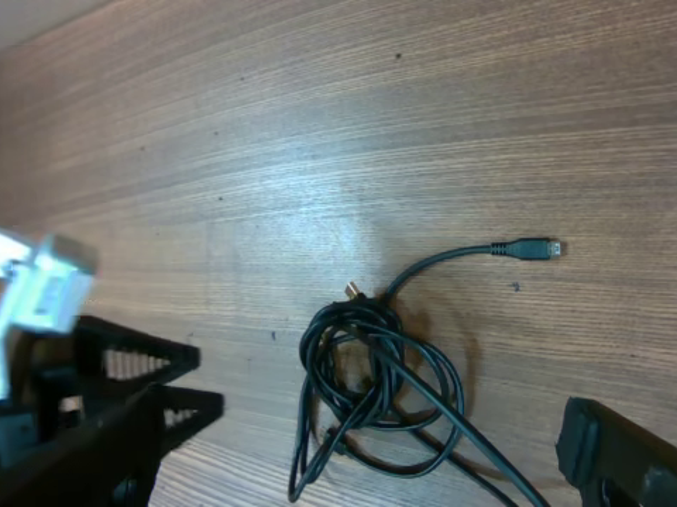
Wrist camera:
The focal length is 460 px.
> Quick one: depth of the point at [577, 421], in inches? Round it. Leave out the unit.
3
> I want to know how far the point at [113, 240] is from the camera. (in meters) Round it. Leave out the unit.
0.56
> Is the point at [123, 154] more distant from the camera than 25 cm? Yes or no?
yes
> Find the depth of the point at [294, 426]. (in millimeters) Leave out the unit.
408
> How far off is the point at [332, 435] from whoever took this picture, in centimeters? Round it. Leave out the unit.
36
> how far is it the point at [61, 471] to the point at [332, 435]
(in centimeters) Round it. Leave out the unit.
32
